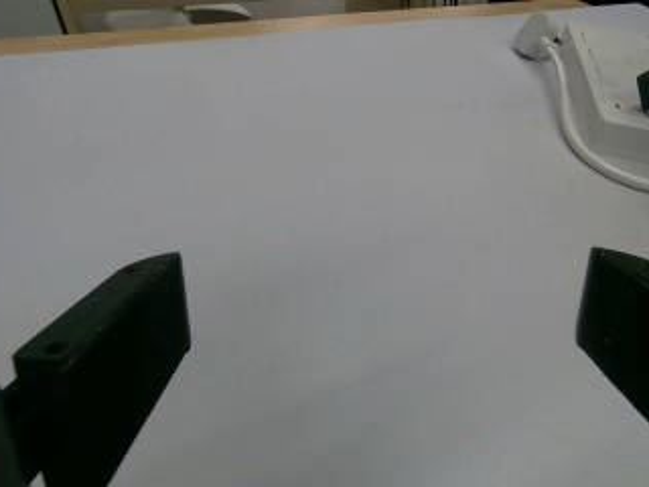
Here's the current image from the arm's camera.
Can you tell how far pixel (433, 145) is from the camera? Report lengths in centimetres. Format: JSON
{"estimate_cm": 30.2}
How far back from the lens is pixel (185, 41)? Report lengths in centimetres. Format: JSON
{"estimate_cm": 40.0}
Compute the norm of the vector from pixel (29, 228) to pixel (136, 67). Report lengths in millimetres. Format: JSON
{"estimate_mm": 188}
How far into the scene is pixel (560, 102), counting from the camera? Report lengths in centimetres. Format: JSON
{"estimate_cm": 33.4}
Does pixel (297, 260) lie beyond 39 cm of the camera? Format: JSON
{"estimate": false}
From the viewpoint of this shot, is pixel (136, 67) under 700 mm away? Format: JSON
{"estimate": true}
